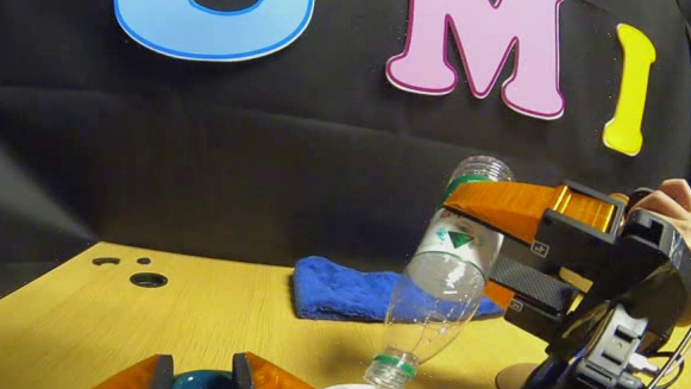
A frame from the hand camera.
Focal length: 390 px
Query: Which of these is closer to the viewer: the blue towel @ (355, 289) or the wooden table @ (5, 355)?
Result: Going with the wooden table.
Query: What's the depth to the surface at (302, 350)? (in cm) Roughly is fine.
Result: The camera is 37 centimetres from the surface at (302, 350).
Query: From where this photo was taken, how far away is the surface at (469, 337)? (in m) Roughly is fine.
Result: Maybe 0.45 metres.
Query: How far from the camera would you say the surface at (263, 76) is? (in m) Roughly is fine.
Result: The camera is 0.47 metres from the surface at (263, 76).
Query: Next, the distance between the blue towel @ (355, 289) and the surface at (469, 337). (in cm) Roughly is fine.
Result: About 18 centimetres apart.
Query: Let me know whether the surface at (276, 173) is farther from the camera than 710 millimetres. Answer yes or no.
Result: No
